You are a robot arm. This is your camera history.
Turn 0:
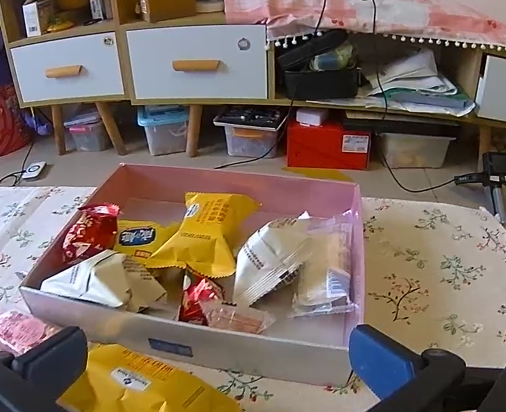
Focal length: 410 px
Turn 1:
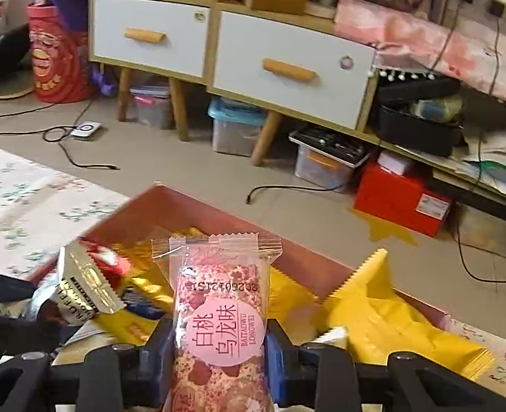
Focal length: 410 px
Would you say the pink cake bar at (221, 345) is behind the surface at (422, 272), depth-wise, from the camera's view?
No
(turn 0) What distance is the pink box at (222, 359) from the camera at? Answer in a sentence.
Looking through the camera, the pink box at (222, 359) is about 26.2 cm away.
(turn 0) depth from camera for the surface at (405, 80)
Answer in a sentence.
The surface at (405, 80) sits 98.3 cm from the camera.
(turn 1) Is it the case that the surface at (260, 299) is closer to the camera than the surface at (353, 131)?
Yes
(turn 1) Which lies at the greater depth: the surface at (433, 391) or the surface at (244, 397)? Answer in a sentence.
Of the pair the surface at (433, 391) and the surface at (244, 397), the one farther out is the surface at (244, 397).
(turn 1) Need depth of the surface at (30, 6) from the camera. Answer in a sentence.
In camera coordinates, the surface at (30, 6) has a depth of 112.3 cm.
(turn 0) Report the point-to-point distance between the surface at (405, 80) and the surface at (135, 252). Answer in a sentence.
The distance of the surface at (405, 80) from the surface at (135, 252) is about 89.1 cm.
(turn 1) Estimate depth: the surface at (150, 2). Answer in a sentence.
The estimated depth of the surface at (150, 2) from the camera is 93.0 cm.
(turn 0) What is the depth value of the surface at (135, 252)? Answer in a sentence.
The estimated depth of the surface at (135, 252) from the camera is 33.8 cm.
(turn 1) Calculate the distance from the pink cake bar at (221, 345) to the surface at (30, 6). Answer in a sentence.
The real-world distance between the pink cake bar at (221, 345) and the surface at (30, 6) is approximately 143.7 cm.
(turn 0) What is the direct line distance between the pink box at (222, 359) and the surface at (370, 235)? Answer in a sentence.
From the pink box at (222, 359) to the surface at (370, 235) it is 20.6 cm.
